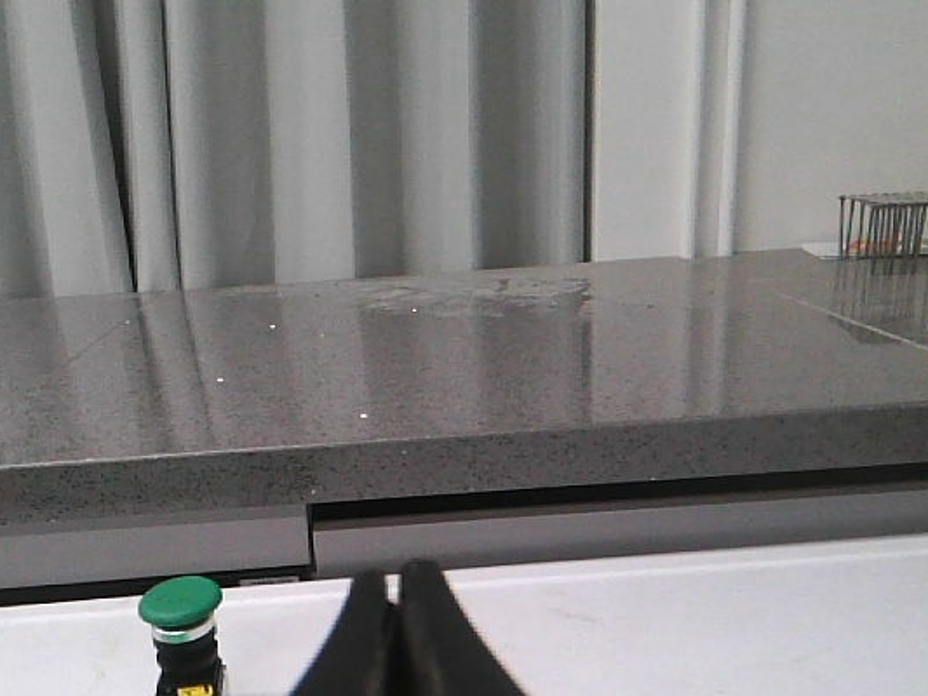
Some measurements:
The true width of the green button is 38 millimeters.
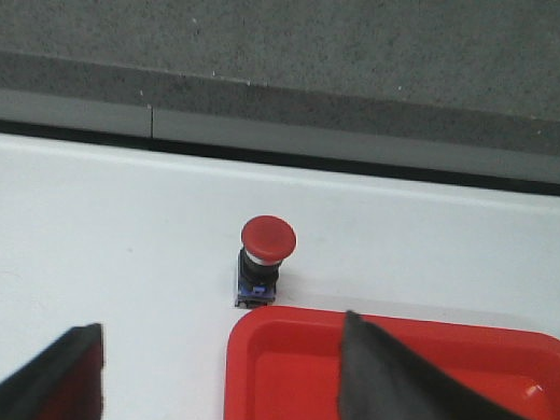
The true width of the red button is 37 millimeters.
